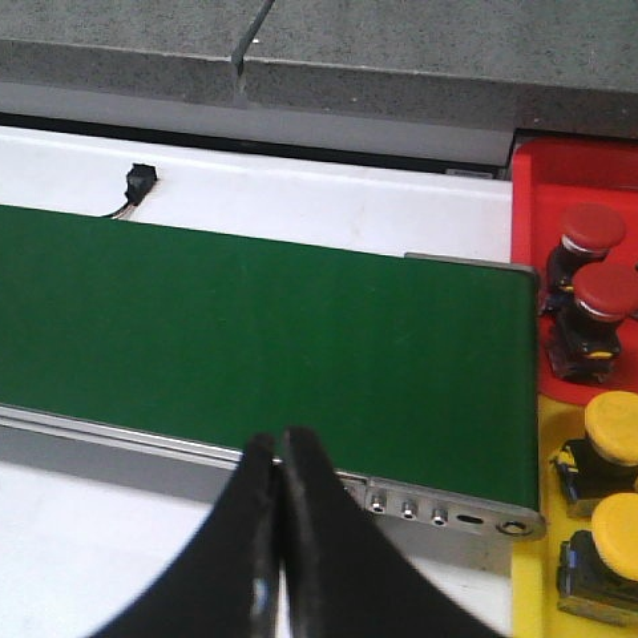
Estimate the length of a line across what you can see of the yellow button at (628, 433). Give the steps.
True size ≈ 3.5 cm
Opposite edges: (628, 392), (628, 463)
Size in the image = 463 - 392 = 71 px
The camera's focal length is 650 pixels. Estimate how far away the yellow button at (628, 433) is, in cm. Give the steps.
Depth = focal length * true size / size in the image = 650 * 3.5 / 71 = 32.0 cm
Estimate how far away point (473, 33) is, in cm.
52.3
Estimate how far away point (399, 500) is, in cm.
31.1
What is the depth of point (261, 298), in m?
0.387
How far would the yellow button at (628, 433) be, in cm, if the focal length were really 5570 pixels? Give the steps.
Depth = focal length * true size / size in the image = 5570 * 3.5 / 71 = 274.6 cm
